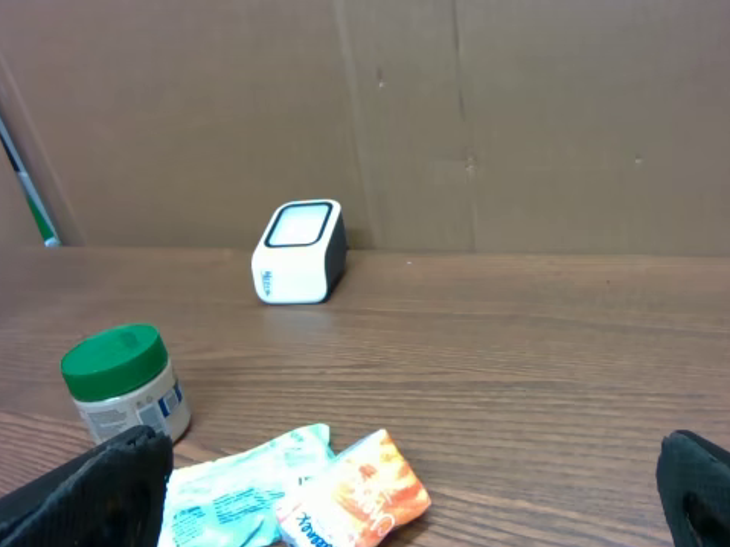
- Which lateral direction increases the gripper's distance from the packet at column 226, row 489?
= right
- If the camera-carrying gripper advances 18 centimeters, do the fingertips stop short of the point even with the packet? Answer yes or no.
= No.
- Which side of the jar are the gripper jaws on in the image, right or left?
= right
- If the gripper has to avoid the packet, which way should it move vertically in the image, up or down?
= up
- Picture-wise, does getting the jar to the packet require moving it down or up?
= down
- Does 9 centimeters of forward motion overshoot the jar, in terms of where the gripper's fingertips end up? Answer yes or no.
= No.
